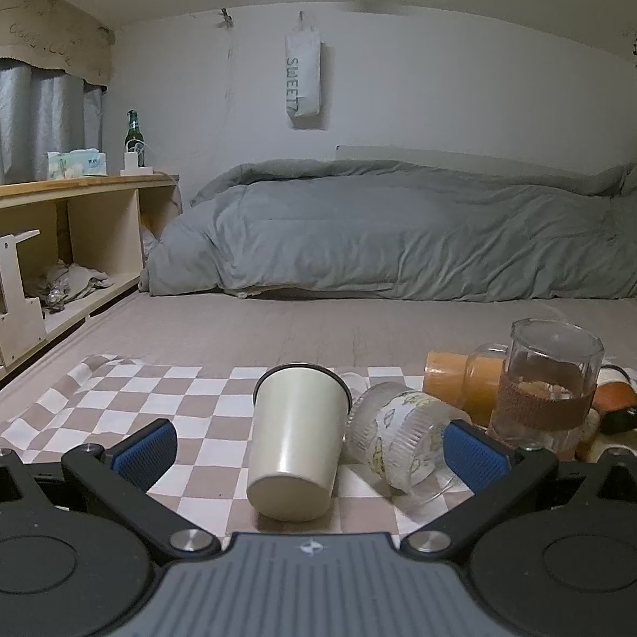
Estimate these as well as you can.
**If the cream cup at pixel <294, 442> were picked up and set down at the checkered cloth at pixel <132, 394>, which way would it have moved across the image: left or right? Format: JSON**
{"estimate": "left"}

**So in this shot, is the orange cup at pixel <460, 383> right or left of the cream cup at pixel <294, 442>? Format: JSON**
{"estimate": "right"}

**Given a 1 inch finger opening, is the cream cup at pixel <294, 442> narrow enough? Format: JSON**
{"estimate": false}

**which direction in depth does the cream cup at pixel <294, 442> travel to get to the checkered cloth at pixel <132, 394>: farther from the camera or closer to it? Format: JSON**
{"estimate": "farther"}

